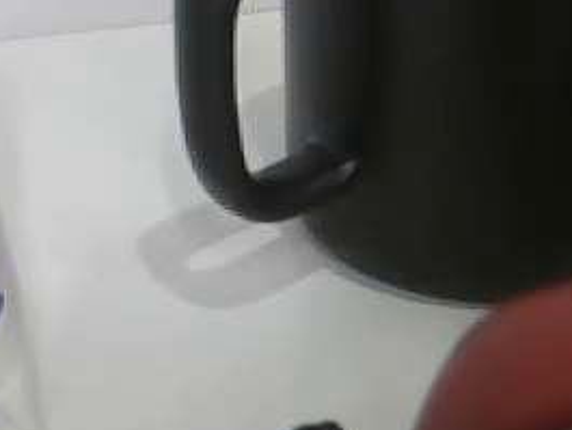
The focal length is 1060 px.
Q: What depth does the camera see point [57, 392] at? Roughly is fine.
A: The camera is 0.19 m from point [57, 392].
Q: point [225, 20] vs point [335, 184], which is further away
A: Point [335, 184] sits farther back.
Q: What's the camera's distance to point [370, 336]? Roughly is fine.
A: The depth is 0.20 m.
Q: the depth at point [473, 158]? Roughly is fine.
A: 0.19 m, roughly.
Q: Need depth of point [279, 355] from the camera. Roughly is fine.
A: Close to 0.19 m.
